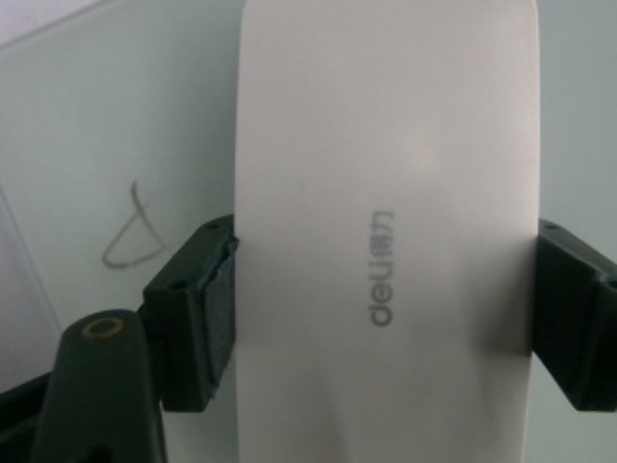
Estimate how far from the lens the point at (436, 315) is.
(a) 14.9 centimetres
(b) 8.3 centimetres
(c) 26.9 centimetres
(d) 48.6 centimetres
b
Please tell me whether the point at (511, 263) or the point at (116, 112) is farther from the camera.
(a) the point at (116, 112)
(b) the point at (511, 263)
a
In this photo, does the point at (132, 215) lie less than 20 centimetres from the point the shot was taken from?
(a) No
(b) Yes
b
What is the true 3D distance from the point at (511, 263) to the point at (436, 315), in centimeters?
1.9 centimetres.
